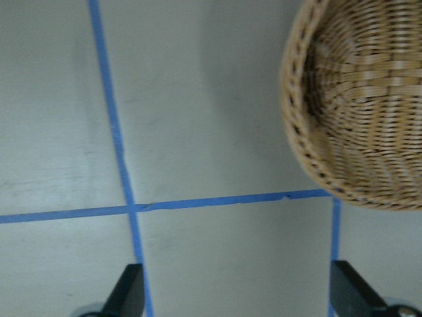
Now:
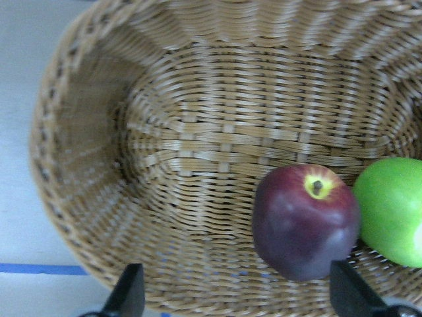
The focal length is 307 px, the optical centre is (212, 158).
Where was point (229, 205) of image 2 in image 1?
[395, 123]
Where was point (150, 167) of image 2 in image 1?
[333, 98]
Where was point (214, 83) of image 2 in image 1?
[385, 19]
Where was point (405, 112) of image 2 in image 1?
out of view
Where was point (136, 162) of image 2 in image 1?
[322, 95]
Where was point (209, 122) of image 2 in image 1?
[380, 54]
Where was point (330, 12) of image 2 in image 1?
out of view
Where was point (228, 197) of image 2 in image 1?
[395, 116]
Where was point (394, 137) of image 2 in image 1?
out of view
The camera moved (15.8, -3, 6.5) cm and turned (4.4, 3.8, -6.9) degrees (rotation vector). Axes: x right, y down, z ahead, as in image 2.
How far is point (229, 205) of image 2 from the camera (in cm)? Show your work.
Match in image 1: (395, 123)
Lens distortion: small
Corrected for the turn = (395, 123) rotated by (-4.4, -3.8, 6.9) degrees = (369, 168)
Disparity in x = 369 - 229 = 140 px
Pixels from centre = 369 - 212 = 157 px
Depth = (focal length × move right - pixels from centre × move ahead) / disparity = (307 × 15.8 - 157 × 6.5) / 140 = (4850.6 - 1020.5) / 140 = 3830.1 / 140 = 27.4 cm
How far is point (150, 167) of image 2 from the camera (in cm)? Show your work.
Match in image 1: (333, 98)
Lens distortion: small
Corrected for the turn = (333, 98) rotated by (-4.4, -3.8, 6.9) degrees = (314, 136)
Disparity in x = 314 - 150 = 164 px
Pixels from centre = 314 - 212 = 102 px
Depth = (focal length × move right - pixels from centre × move ahead) / disparity = (307 × 15.8 - 102 × 6.5) / 164 = (4850.6 - 663) / 164 = 4187.6 / 164 = 25.5 cm
